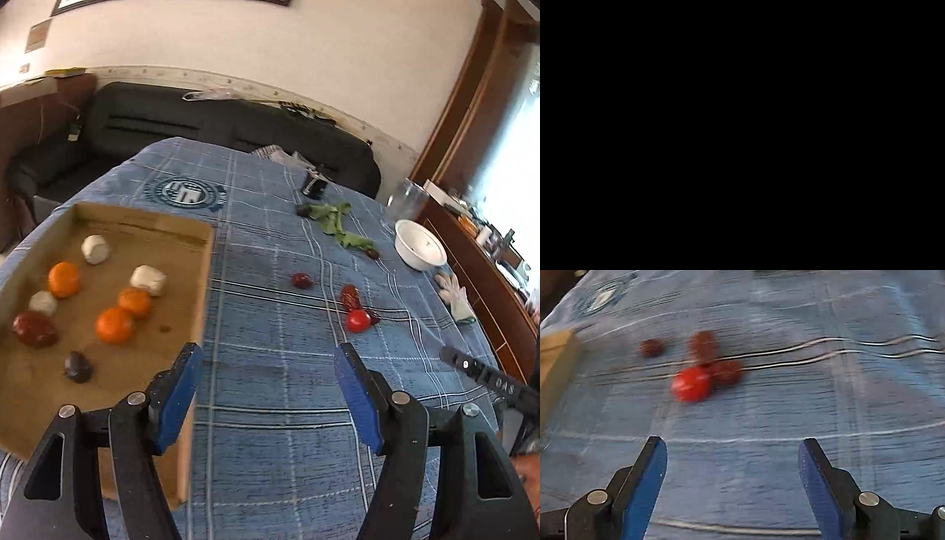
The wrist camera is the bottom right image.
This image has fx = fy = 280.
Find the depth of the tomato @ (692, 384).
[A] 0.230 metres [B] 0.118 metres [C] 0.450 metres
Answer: [A] 0.230 metres
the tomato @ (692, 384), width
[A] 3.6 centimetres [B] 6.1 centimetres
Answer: [A] 3.6 centimetres
